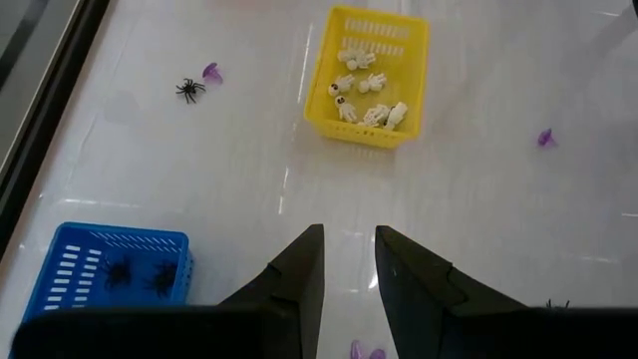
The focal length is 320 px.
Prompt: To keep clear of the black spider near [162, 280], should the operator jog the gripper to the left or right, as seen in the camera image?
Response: Right.

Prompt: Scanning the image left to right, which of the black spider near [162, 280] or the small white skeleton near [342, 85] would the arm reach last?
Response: The small white skeleton.

